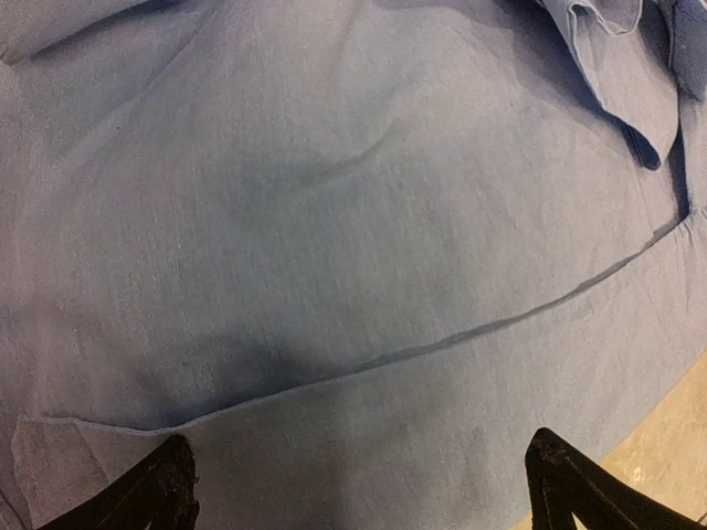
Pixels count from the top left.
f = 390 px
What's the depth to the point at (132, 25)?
12.7 cm
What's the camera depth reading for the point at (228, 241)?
12.3 cm
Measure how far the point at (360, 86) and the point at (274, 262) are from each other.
8.0 cm
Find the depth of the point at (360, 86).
14.8 cm
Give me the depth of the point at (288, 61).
14.3 cm
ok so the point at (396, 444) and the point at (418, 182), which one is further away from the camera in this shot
the point at (418, 182)
